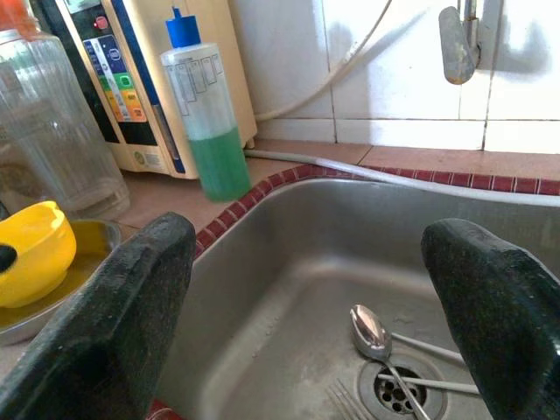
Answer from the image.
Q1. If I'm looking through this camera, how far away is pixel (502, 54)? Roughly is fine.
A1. I'd estimate 37 centimeters.

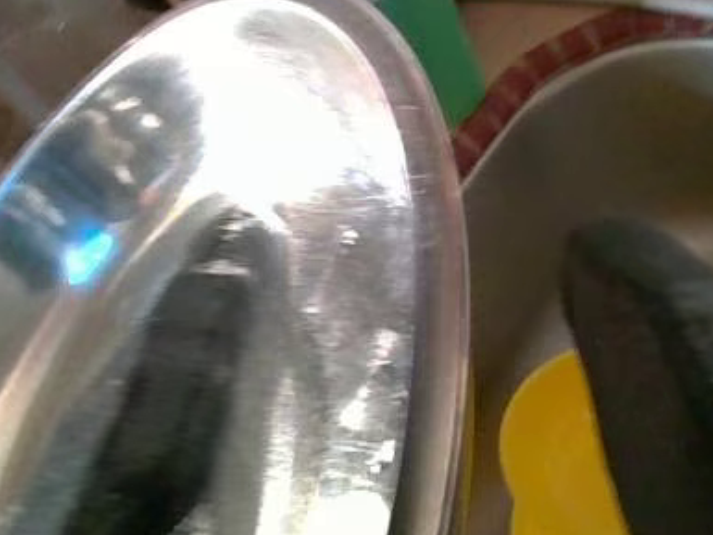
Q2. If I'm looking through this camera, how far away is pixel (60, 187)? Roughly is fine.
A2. I'd estimate 20 centimeters.

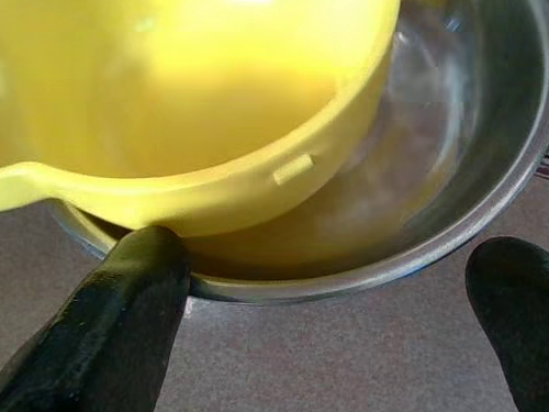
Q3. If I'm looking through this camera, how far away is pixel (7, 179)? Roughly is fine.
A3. I'd estimate 9 centimeters.

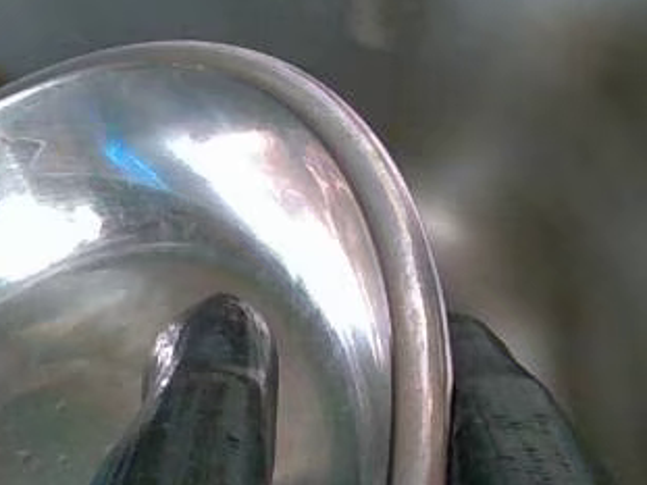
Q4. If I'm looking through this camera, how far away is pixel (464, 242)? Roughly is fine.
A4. I'd estimate 31 centimeters.

